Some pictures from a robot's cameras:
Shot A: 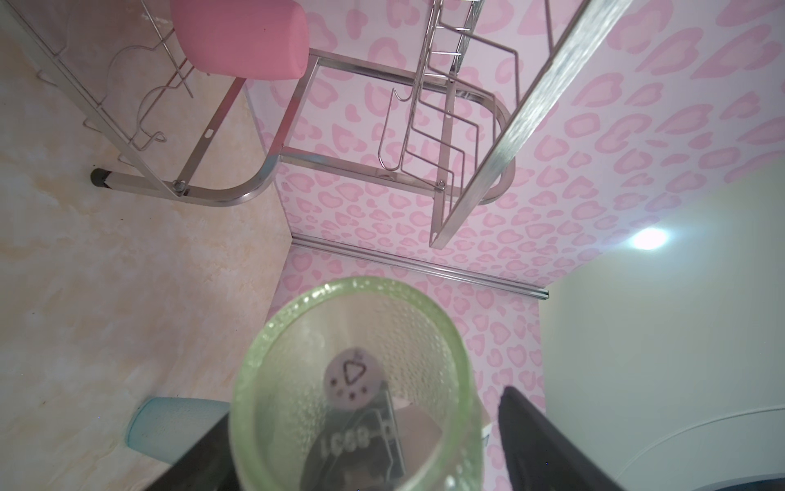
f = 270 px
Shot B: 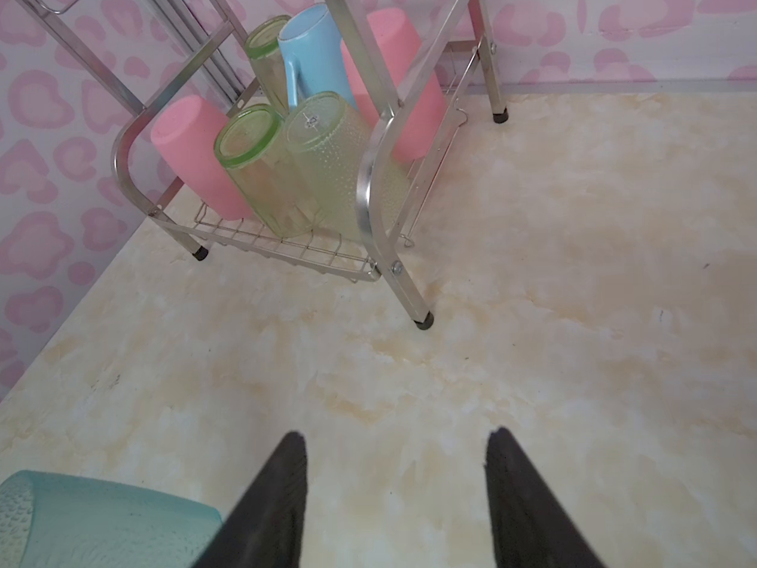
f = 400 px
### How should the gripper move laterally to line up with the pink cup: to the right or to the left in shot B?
left

